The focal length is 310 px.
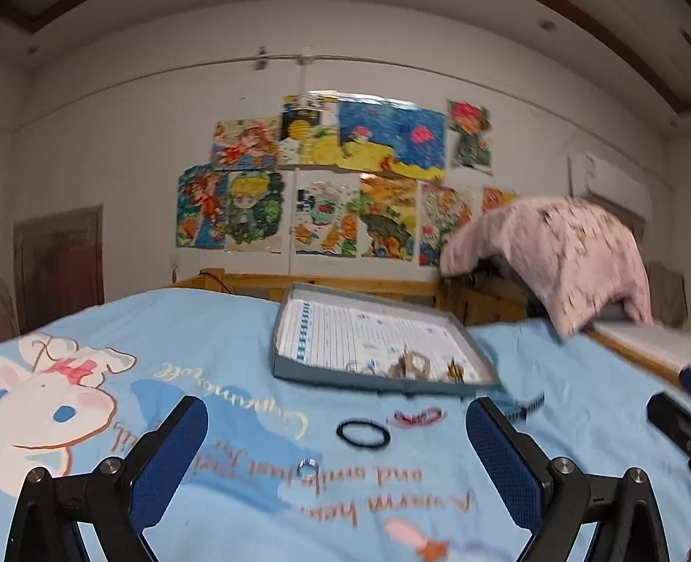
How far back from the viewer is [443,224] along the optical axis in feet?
4.438

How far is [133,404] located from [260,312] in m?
0.290

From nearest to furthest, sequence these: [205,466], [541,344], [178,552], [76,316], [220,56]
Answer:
[178,552]
[205,466]
[76,316]
[541,344]
[220,56]

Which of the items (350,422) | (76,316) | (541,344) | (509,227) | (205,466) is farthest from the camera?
(509,227)

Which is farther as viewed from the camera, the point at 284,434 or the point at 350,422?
the point at 350,422

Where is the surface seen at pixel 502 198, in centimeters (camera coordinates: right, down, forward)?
(76.7, -42.0, 136.1)

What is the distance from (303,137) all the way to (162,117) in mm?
728

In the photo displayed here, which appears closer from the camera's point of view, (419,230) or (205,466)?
(205,466)

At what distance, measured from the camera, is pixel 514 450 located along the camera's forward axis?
2.66 inches

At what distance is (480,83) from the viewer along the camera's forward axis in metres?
1.275

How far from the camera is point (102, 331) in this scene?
0.354m

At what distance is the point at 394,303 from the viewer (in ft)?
2.089

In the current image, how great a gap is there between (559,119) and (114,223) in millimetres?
2481

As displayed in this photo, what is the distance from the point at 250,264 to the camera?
130.4 centimetres

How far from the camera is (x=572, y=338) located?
52.0 centimetres

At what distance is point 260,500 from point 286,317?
355 mm

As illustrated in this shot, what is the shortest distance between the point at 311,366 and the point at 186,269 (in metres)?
1.140

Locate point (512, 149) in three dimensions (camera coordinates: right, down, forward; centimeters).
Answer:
(85.0, -69.3, 133.3)

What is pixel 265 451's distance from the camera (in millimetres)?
259

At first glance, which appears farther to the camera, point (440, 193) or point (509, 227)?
point (440, 193)

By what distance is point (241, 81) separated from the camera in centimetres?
119.3

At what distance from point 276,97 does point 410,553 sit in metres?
1.524

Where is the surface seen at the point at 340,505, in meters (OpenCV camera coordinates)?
(-0.003, 0.183, 0.207)
